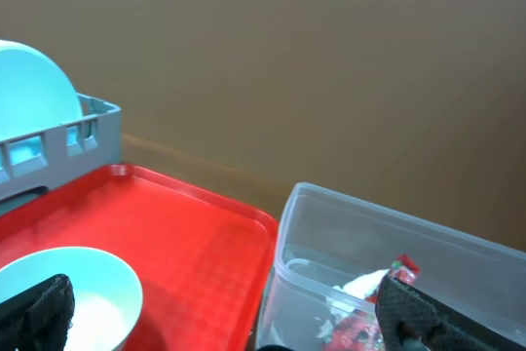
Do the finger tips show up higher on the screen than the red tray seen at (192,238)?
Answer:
no
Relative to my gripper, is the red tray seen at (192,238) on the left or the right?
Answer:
left
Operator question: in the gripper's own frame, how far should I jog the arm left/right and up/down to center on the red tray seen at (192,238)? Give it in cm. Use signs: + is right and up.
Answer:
-4.4, -17.4
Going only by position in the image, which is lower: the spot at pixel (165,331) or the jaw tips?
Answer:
the spot at pixel (165,331)
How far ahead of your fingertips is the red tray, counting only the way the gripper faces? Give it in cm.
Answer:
26.7
